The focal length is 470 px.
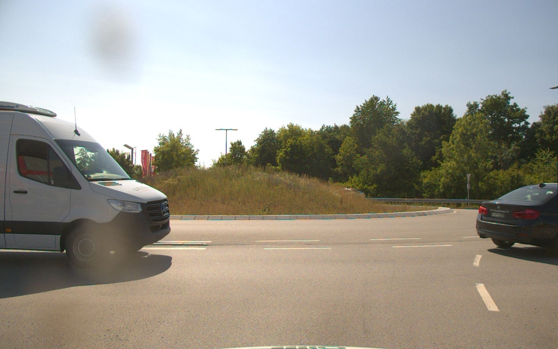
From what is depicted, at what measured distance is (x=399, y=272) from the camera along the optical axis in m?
7.65

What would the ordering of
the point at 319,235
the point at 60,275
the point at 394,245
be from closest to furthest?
1. the point at 60,275
2. the point at 394,245
3. the point at 319,235

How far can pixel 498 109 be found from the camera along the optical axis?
205 feet

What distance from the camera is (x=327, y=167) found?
6931 cm

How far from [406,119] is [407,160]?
2575 cm

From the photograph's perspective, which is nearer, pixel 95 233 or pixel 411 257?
pixel 95 233

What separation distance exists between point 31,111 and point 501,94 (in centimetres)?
6603

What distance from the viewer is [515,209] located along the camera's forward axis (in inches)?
372

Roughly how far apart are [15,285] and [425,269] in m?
6.31

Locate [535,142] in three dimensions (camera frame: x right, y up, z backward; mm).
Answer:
(31122, 3479, -58058)

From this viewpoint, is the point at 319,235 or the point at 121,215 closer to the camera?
the point at 121,215

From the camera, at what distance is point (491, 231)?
976 cm

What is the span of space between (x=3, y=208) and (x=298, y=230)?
8.02 meters

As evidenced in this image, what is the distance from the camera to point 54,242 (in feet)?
25.6

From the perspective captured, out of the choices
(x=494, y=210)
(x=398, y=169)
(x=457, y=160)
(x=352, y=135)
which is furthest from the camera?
(x=352, y=135)

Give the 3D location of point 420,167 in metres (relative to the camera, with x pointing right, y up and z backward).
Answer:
(16.09, 0.41, -55.23)

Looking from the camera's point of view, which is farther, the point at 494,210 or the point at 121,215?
the point at 494,210

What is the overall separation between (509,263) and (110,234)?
7.05 meters

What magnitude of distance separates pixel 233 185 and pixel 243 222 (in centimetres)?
1077

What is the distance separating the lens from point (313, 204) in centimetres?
2354

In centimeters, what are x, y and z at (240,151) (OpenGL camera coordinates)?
(-713, 317, -7835)

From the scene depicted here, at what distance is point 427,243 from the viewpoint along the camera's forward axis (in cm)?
1120

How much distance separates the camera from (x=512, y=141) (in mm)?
63378
